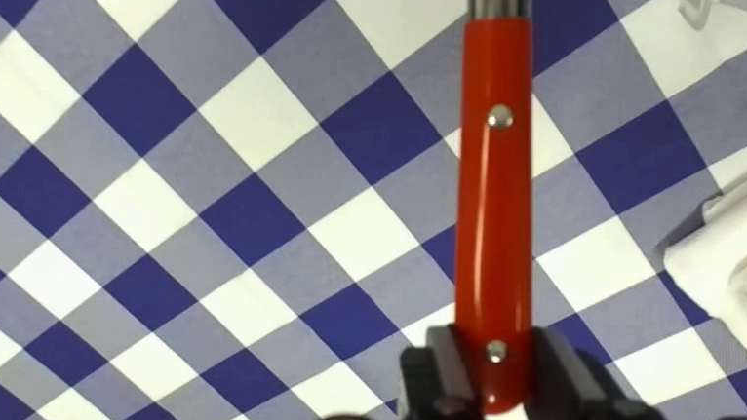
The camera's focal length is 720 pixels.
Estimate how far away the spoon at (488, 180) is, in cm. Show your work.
Actual size: about 1.6 cm
Edges: (458, 180), (531, 180)
Apparent size = 531 - 458 = 73 px
Distance from the camera = focal length * actual size / apparent size = 720 * 1.6 / 73 = 15.8 cm
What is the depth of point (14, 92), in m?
0.357
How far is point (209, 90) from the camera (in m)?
0.339
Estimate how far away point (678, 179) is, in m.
0.326
